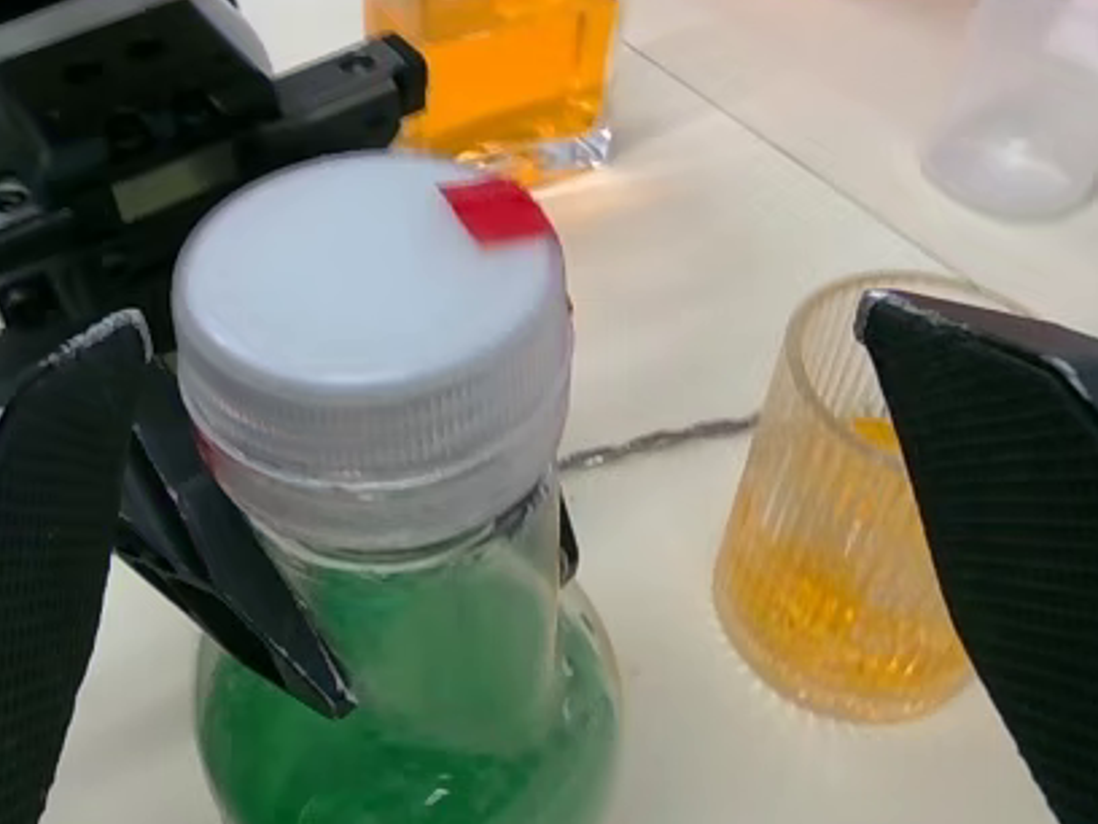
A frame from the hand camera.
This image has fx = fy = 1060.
Query: Teleop here, how wide is the cap so I can set the jaws? I need it in m.
Result: 0.033 meters.
